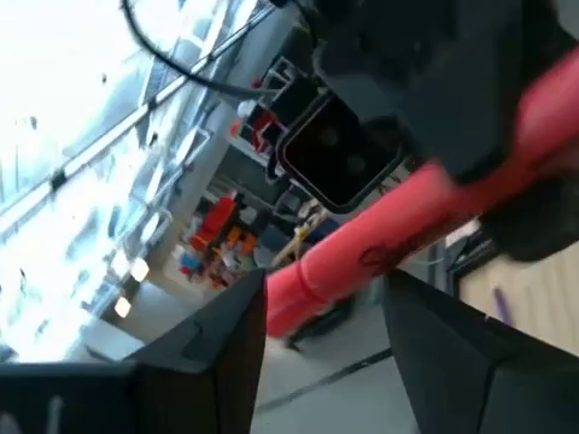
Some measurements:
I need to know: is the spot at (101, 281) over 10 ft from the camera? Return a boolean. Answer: True
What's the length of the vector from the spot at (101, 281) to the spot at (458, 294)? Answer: 16.5 ft.
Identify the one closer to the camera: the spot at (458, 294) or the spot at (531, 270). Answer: The spot at (531, 270).
